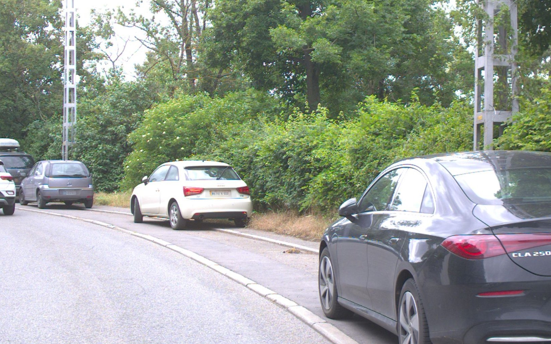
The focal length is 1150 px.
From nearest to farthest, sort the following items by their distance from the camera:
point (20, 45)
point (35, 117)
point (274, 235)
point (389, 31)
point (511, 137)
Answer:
point (511, 137) < point (274, 235) < point (389, 31) < point (20, 45) < point (35, 117)

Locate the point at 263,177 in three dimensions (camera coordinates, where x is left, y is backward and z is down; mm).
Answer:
(269, -25001, 125)

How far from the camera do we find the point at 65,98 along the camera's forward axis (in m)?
43.7

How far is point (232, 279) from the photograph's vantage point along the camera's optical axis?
14.4m

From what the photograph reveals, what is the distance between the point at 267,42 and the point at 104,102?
48.6 feet

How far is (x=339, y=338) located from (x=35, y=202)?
27.7m

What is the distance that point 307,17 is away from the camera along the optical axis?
28261 mm

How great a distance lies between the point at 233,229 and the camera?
77.2ft

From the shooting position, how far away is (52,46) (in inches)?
1613

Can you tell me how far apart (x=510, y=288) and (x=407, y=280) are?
1.18m

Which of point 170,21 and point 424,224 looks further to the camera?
point 170,21

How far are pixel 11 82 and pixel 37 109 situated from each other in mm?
1459

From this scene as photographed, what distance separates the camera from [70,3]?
4651 cm

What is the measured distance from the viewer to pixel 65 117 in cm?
4077

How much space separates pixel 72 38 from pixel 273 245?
24750mm

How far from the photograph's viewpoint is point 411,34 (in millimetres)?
28089

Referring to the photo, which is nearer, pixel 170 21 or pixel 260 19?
pixel 260 19

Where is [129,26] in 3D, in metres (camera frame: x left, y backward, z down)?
(5.51, -43.27, -5.46)

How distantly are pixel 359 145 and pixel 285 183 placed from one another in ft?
16.6

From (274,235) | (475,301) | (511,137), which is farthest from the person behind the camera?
(274,235)

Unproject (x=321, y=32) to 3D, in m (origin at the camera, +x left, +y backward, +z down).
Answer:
(-1.12, -27.77, -3.35)

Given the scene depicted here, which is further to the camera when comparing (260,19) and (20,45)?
(20,45)

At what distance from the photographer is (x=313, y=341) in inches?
374
